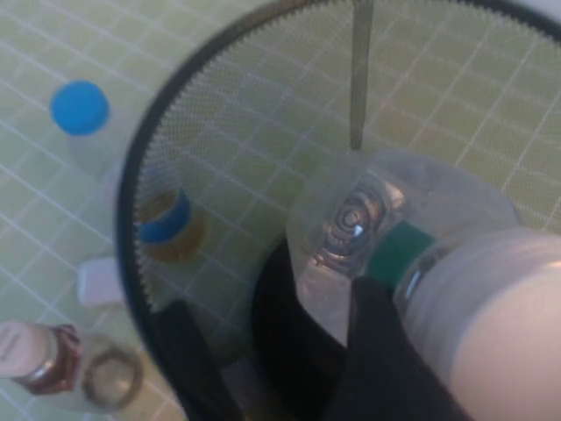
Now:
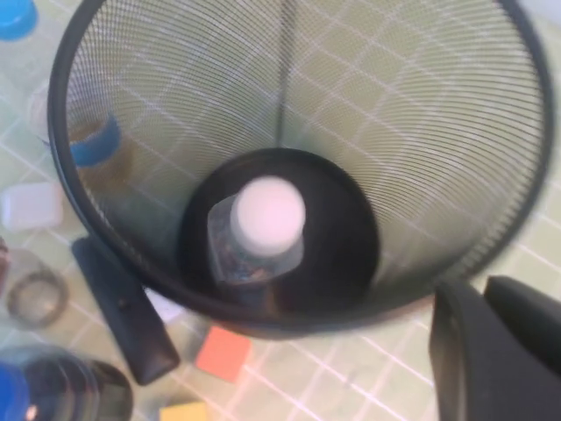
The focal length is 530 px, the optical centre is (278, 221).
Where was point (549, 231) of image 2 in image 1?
out of view
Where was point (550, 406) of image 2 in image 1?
on the gripper
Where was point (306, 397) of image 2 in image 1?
out of view
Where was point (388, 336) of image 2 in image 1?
out of view
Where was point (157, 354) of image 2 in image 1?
out of view
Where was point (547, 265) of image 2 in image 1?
out of view
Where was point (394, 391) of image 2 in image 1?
out of view
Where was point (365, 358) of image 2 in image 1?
out of view
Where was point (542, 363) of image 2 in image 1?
on the gripper
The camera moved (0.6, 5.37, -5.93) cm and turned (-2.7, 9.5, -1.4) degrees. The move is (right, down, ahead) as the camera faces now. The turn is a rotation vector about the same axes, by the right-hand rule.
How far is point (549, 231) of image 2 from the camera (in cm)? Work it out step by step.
Match in image 1: out of view, so can't triangulate
Estimated depth ≈ 53.4 cm
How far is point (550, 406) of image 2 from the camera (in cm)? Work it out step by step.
Match in image 1: it moves with the camera, so can't triangulate
Estimated depth ≈ 6.9 cm
